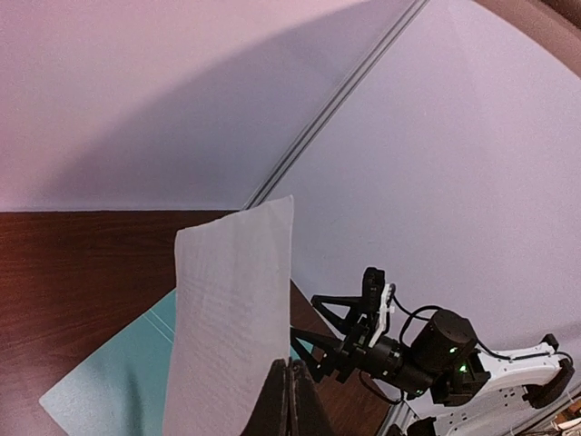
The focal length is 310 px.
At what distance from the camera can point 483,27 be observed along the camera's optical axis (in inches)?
23.24

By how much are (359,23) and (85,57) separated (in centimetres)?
60.5

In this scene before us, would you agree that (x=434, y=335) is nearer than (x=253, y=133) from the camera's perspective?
Yes

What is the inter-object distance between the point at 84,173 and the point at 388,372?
23.09 inches

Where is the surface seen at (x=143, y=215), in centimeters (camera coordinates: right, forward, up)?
(-32.1, 63.8, -0.6)

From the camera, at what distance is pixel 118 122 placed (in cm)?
46.1

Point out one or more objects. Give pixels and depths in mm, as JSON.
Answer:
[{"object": "folder", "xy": [119, 363], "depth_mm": 368}]

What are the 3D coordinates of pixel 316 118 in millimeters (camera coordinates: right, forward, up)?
(79, 842, 265)

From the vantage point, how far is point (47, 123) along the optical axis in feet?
1.199

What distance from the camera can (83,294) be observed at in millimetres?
407

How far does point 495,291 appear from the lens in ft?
1.967

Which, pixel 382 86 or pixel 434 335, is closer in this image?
pixel 434 335

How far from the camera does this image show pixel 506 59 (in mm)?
568

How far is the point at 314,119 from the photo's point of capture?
0.844 m

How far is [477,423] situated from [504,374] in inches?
7.92

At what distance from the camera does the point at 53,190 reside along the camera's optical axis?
0.449 metres

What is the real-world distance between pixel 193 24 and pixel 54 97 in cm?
24.7

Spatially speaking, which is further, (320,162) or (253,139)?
(320,162)
